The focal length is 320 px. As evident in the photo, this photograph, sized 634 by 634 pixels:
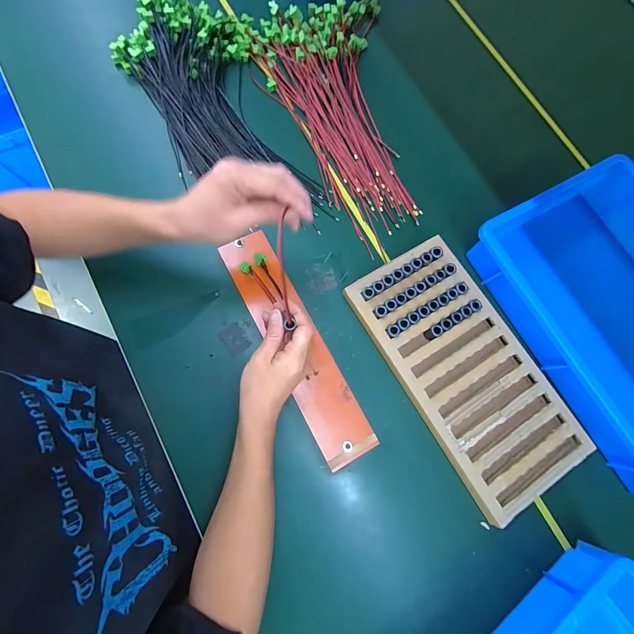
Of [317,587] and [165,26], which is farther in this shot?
[165,26]

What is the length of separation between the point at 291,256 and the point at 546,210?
42.7cm

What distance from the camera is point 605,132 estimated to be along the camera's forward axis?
2.548 feet

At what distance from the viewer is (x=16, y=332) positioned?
307 mm

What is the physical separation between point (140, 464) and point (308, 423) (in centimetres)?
19.3

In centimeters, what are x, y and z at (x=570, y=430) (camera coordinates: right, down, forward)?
(33.0, 14.8, 41.6)

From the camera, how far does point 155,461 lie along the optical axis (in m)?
0.382

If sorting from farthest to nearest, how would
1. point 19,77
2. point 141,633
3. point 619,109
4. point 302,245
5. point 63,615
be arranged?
point 619,109, point 19,77, point 302,245, point 141,633, point 63,615

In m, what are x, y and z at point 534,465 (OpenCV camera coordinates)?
(0.283, 0.193, 0.414)

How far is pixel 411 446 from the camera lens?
0.420m

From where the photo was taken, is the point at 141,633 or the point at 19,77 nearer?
the point at 141,633

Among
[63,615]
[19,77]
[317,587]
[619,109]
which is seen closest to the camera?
[63,615]

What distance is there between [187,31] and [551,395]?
30.84 inches

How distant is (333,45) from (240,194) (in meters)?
0.432

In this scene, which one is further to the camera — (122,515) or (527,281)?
(527,281)

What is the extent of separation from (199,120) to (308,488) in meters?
0.562

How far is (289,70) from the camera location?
541 mm

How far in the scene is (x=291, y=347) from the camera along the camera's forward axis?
36.4cm

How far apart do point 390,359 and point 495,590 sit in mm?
302

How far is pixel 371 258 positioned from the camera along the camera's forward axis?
0.489 metres

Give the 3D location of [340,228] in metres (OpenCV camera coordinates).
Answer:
(0.037, -0.139, 0.500)

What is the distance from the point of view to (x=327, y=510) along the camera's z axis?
400mm

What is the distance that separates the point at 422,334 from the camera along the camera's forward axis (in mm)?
453
